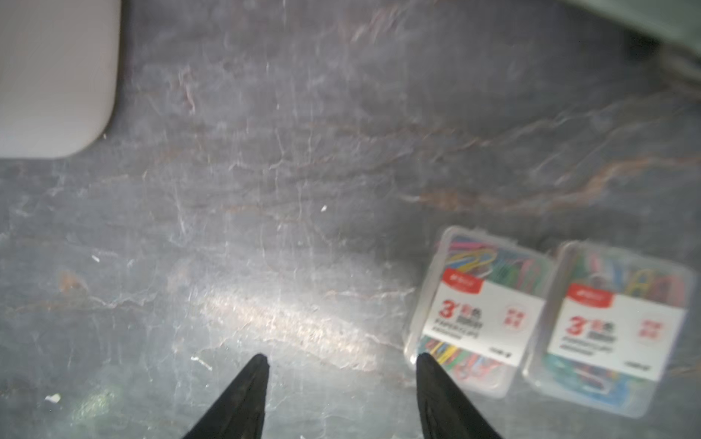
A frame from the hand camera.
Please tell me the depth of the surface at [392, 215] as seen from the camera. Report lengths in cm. 14.0 centimeters
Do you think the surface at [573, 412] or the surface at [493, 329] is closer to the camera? The surface at [493, 329]
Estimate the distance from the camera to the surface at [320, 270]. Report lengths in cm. 14.6 centimeters
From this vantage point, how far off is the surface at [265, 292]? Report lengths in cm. 15.0 centimeters
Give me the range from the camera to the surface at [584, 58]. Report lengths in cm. 12.6 centimeters
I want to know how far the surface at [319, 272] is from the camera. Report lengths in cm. 14.6 centimeters
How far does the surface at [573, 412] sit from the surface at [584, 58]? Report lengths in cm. 17.7 centimeters
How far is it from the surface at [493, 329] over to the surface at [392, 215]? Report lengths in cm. 7.0 centimeters
